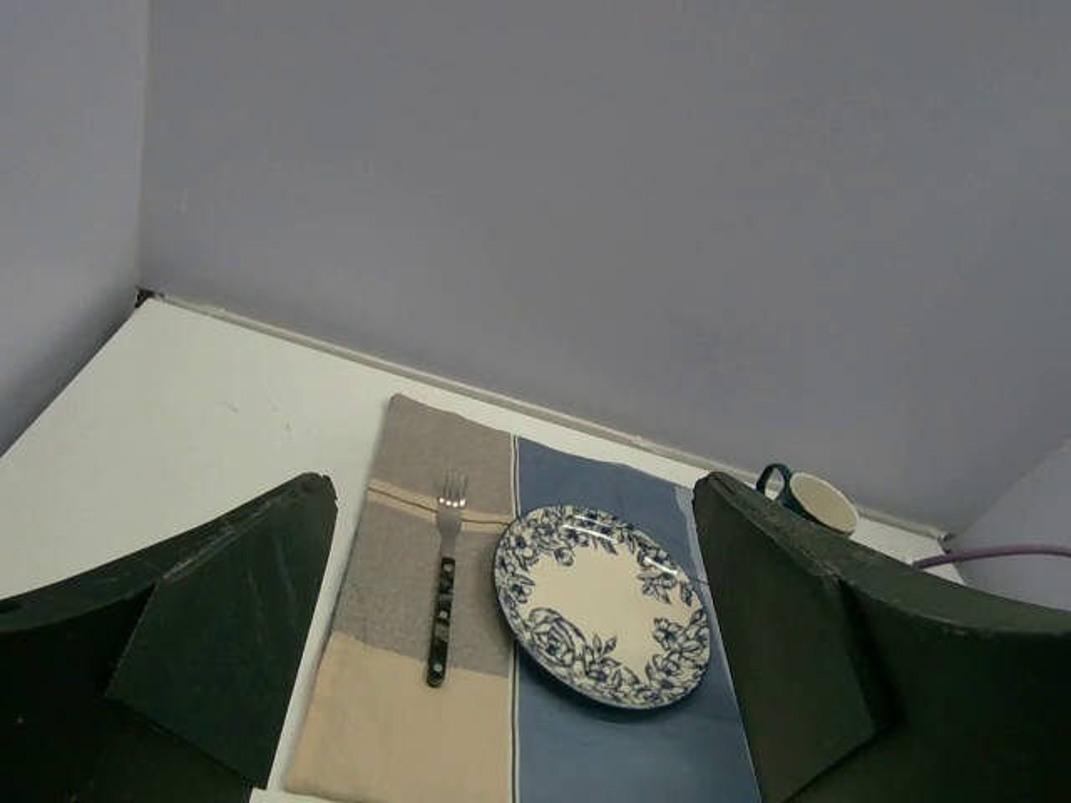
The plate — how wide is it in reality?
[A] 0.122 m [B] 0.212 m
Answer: [B] 0.212 m
